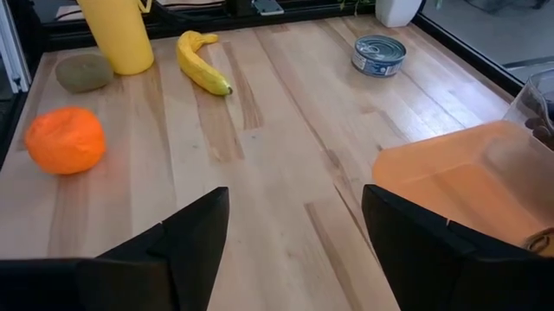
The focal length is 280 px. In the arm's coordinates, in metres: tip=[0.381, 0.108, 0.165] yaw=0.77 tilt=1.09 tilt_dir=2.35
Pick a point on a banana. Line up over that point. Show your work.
Banana: at (193, 64)
Spot straight below the gripper: (292, 309)
Error right in the image ≈ -0.137 m
Error up in the image ≈ 0.322 m
Image right, in the arm's axes = (cos(yaw), sin(yaw)) = (cos(0.77), sin(0.77)) = (0.718, 0.696)
Image up, in the arm's axes = (-sin(yaw), cos(yaw)) = (-0.696, 0.718)
Move = error right × image right + error up × image up = -0.137 × (0.718, 0.696) + 0.322 × (-0.696, 0.718) = (-0.322, 0.136) m
Goal = tip + move = (0.381, 0.108) + (-0.322, 0.136) = (0.059, 0.244) m
Length of the move = √((-0.322)² + 0.136²) = 0.350 m
Lined up before moving (within 0.02 m)? 0.350 ≥ 0.02, so no
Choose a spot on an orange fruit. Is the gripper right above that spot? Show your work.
Orange fruit: at (64, 137)
Spot straight below the gripper: (292, 309)
Error right in the image ≈ -0.229 m
Error up in the image ≈ 0.143 m
Image right, in the arm's axes = (cos(yaw), sin(yaw)) = (cos(0.77), sin(0.77)) = (0.718, 0.696)
Image up, in the arm's axes = (-sin(yaw), cos(yaw)) = (-0.696, 0.718)
Move = error right × image right + error up × image up = -0.229 × (0.718, 0.696) + 0.143 × (-0.696, 0.718) = (-0.264, -0.057) m
Goal = tip + move = (0.381, 0.108) + (-0.264, -0.057) = (0.117, 0.051) m
Length of the move = √((-0.264)² + (-0.057)²) = 0.270 m
Lined up (within 0.02 m)? 0.270 ≥ 0.02, so no
